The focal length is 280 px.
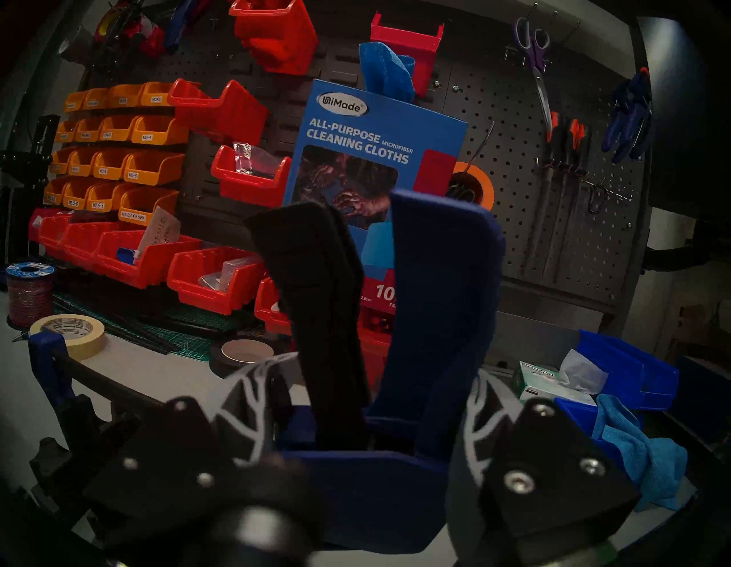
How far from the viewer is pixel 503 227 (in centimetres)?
50.3

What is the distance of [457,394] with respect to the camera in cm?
8.2

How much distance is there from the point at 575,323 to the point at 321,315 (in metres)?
0.663

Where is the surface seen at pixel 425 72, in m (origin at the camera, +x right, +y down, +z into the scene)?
(0.100, -0.316, 0.385)

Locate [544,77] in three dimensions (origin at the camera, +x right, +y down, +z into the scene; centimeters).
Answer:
(35.9, -39.6, 45.2)

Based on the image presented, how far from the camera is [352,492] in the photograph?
0.088 meters

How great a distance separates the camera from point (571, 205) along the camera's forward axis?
0.470 meters

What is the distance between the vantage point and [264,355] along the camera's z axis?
0.419 meters

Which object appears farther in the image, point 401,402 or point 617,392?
point 617,392

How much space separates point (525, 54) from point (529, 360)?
54.4 cm

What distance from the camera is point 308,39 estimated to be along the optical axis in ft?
1.405

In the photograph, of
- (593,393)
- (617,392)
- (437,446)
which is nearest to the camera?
(437,446)

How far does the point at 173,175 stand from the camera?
0.503 meters

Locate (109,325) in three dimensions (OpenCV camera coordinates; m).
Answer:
(-0.422, 0.074, 0.406)

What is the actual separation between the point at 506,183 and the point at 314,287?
532 mm

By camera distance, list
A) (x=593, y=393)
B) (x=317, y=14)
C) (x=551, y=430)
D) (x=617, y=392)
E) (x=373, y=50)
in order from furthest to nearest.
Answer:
(x=317, y=14)
(x=593, y=393)
(x=617, y=392)
(x=373, y=50)
(x=551, y=430)

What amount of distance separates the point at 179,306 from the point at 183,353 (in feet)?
0.663

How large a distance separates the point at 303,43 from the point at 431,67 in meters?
0.226

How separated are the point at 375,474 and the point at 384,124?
1.030 ft

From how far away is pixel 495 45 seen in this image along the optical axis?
1.482 ft

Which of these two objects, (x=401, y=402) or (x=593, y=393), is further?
(x=593, y=393)

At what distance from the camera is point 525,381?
1.344 feet

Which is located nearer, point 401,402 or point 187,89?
point 401,402
